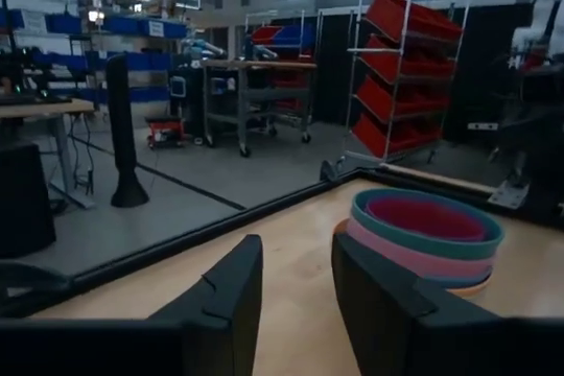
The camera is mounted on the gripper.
The side offset from the fingertips to the teal bowl at pixel [438, 247] works out to 132 mm to the right.
To be level with the pink bowl at pixel [430, 266], the gripper must still advance 154 mm.
The lateral move that lines the hand up with the pink bowl at pixel [430, 266] is 129 mm to the right.
Along where the gripper points, the separation between its tips and the teal bowl at pixel [438, 247] is 154 mm.
